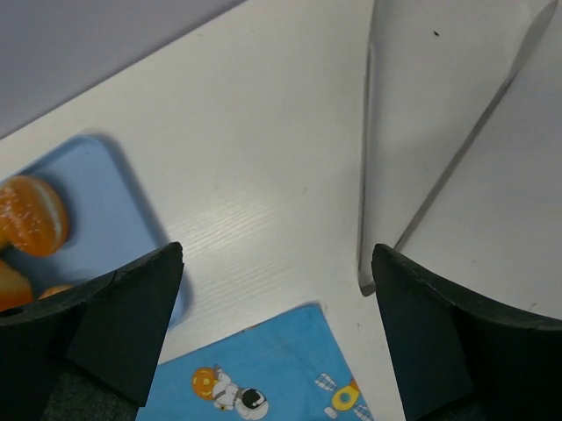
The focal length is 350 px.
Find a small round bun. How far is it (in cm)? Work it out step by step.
Position in the image: (33, 221)
Edges: (34, 177), (34, 255)
Apparent size = 255 − 177 = 78 px
True size ≈ 7.9 cm
Depth = focal length × true size / apparent size = 350 × 7.9 / 78 = 35.4 cm
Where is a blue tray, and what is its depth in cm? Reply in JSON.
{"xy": [114, 225], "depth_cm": 35.8}
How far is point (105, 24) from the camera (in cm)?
27.9
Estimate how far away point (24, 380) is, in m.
0.06
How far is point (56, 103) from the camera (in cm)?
35.4
